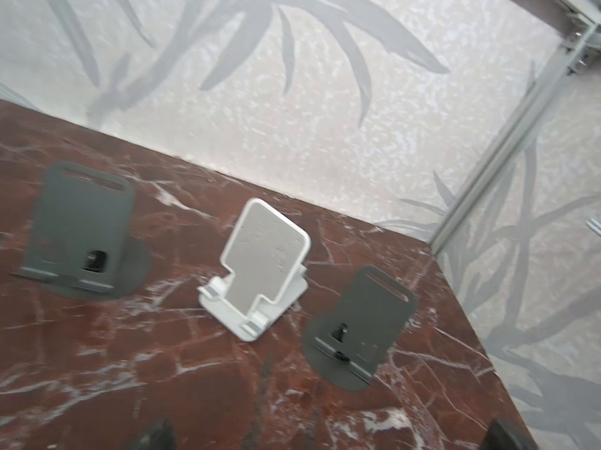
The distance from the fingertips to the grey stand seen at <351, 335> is 18.1cm.
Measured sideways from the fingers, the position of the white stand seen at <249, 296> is 6.6cm to the left.
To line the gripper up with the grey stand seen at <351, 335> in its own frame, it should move 2.5cm to the right and 9.5cm down.
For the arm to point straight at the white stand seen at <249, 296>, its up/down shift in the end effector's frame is 7.2cm down.
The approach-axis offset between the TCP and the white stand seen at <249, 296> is 17.5cm.
